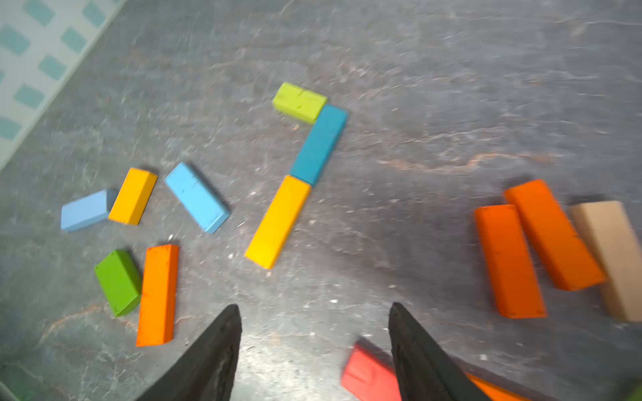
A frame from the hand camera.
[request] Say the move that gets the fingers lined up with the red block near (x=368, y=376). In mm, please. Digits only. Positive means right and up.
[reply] (+44, -124)
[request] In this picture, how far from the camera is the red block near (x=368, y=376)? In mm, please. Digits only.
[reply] 188
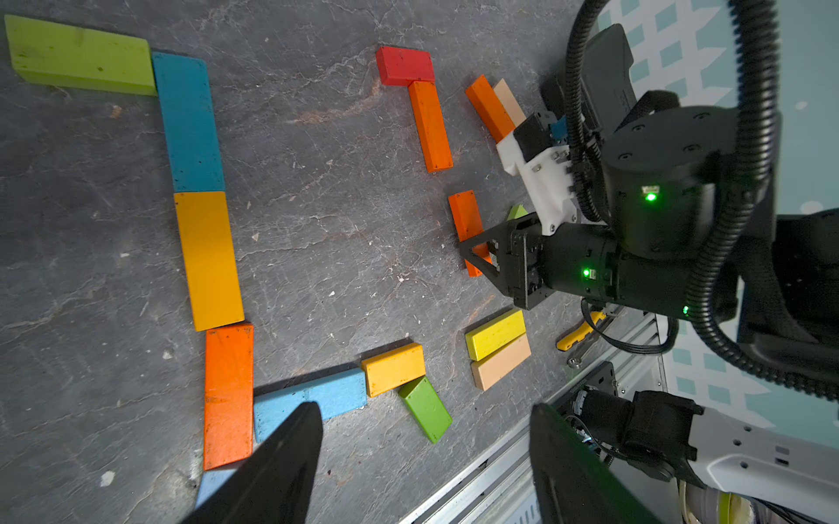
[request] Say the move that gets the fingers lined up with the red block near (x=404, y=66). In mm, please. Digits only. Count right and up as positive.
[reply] (-18, +114)
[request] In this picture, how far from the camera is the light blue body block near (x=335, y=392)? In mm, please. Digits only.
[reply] 246
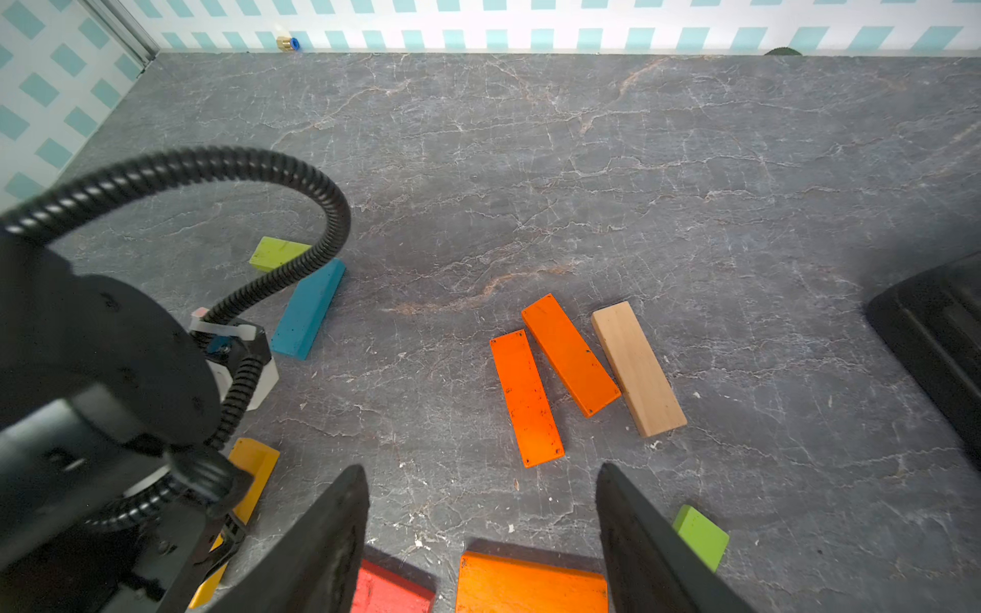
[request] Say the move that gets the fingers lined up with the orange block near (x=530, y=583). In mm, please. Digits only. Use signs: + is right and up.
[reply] (+29, -151)
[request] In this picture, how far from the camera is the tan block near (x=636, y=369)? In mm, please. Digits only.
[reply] 252
